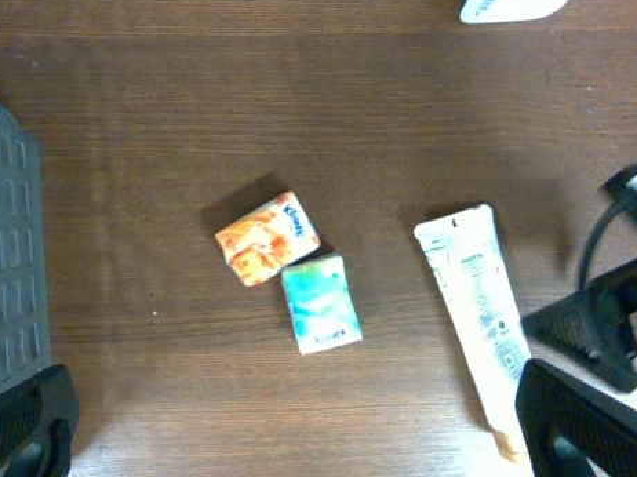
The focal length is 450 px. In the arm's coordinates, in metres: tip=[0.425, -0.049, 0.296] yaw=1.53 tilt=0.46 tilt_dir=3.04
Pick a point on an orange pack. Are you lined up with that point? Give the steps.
Orange pack: at (269, 237)
Spot straight below the gripper: (288, 270)
Offset right in the image ≈ -0.016 m
Offset up in the image ≈ 0.027 m
Image right, in the arm's axes = (cos(yaw), sin(yaw)) = (cos(1.53), sin(1.53)) = (0.041, 0.999)
Image up, in the arm's axes = (-sin(yaw), cos(yaw)) = (-0.999, 0.041)
Move = offset right * image right + offset up * image up = -0.016 * (0.041, 0.999) + 0.027 * (-0.999, 0.041) = (-0.028, -0.015) m
Goal = tip + move = (0.425, -0.049) + (-0.028, -0.015) = (0.397, -0.064) m
Length of the move = sqrt((-0.028)^2 + (-0.015)^2) = 0.032 m
Lined up (within 0.02 m)? 0.032 >= 0.02, so no
